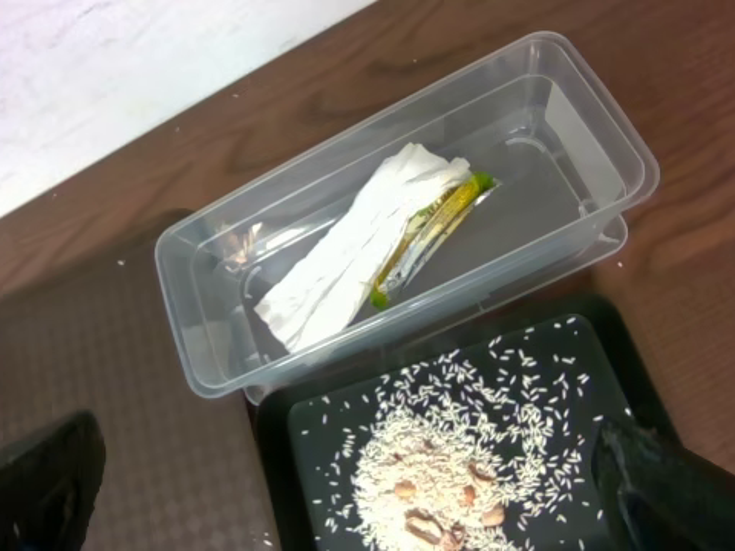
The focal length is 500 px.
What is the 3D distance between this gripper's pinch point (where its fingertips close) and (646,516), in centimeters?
5.1

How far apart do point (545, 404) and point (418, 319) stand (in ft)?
0.36

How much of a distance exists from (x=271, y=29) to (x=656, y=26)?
1.104 feet

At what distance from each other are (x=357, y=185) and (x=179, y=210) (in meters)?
0.20

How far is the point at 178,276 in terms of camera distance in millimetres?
366

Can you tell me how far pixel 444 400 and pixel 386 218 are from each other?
0.15 metres

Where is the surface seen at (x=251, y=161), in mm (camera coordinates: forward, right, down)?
(481, -114, -112)

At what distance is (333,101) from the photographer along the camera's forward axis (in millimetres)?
474

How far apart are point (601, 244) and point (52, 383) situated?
1.679 ft

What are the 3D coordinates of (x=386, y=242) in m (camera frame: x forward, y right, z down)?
(0.388, 0.014, -0.026)

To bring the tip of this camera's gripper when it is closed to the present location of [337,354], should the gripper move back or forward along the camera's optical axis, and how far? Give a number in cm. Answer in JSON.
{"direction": "forward", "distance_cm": 29.5}

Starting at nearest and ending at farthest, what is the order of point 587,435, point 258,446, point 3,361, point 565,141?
point 587,435 < point 565,141 < point 258,446 < point 3,361

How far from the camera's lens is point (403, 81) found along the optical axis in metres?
0.46

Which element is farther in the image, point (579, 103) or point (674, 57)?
point (674, 57)

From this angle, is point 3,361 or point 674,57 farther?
point 3,361

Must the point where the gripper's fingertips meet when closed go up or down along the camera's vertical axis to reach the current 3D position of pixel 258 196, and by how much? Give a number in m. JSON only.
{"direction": "up", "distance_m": 0.095}

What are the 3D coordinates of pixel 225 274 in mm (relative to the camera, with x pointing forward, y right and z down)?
(434, -126, -1)

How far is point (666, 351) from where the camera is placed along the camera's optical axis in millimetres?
355

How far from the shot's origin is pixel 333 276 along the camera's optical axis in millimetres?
405

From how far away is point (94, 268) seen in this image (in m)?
0.49

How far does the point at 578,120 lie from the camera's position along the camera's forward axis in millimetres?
337

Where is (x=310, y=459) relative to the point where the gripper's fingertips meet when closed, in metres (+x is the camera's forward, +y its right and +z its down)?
(0.299, -0.041, 0.113)

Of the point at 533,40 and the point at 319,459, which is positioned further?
the point at 319,459

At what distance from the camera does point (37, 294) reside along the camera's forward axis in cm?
50.7

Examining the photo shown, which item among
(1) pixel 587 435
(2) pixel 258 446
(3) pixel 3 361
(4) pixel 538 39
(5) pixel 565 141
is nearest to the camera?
(4) pixel 538 39

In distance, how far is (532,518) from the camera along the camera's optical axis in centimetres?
34.8

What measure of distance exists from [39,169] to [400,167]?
400 millimetres
